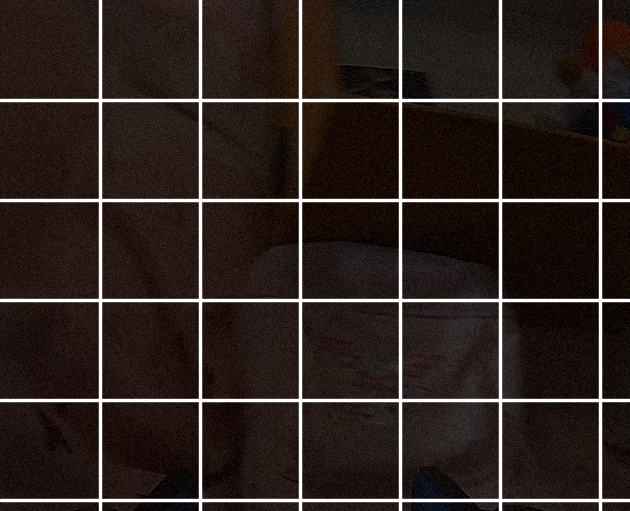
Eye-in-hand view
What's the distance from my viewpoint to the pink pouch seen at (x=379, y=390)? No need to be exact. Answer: 20cm
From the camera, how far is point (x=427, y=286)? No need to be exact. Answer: 22cm
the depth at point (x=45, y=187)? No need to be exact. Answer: 22cm
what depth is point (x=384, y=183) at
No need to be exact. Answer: 19cm
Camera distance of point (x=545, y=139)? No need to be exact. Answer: 18cm
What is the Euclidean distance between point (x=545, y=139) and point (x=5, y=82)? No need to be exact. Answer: 17cm
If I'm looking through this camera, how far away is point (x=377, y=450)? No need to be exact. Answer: 18cm
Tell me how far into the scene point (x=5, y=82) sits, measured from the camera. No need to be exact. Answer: 20cm
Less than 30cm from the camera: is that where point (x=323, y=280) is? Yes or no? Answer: yes
